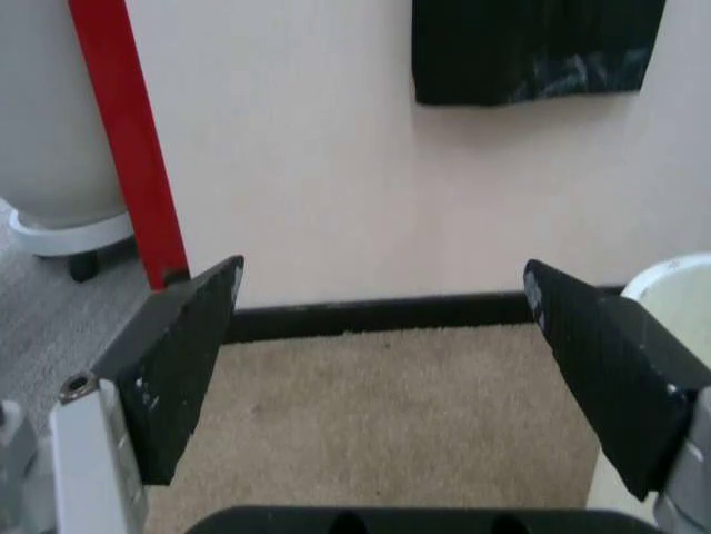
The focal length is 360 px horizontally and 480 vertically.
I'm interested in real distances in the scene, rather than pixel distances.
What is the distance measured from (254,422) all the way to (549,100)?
56.4cm

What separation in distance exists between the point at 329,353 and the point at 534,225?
0.382 m

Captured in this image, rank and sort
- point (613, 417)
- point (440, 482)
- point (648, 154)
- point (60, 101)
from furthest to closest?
point (60, 101)
point (648, 154)
point (440, 482)
point (613, 417)

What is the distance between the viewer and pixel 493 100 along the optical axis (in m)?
0.470

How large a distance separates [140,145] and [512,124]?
25.29 inches

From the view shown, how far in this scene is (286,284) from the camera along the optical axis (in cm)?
63.3

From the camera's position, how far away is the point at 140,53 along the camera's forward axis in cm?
48.6

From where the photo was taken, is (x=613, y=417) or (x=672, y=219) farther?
(x=672, y=219)

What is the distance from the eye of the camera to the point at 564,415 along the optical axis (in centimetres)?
52.8

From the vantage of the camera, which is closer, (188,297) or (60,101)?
(188,297)

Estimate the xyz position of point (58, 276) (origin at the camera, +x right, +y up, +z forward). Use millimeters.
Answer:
(-718, -14, 864)

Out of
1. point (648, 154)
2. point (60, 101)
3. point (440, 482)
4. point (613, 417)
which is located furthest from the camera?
point (60, 101)

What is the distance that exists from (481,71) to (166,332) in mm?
469

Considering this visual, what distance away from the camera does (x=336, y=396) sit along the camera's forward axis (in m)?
0.574

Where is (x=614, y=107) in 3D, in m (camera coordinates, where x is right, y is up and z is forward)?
(0.379, 0.175, 0.517)

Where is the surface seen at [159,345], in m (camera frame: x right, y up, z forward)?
(-0.045, -0.013, 0.083)

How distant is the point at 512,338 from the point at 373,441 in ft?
0.971

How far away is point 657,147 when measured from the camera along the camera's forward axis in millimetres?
539

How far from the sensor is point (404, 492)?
1.522ft

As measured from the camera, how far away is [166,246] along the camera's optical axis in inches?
29.36

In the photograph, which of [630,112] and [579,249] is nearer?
[630,112]

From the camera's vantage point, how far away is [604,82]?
0.481 metres

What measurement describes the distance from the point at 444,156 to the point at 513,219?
0.481 ft
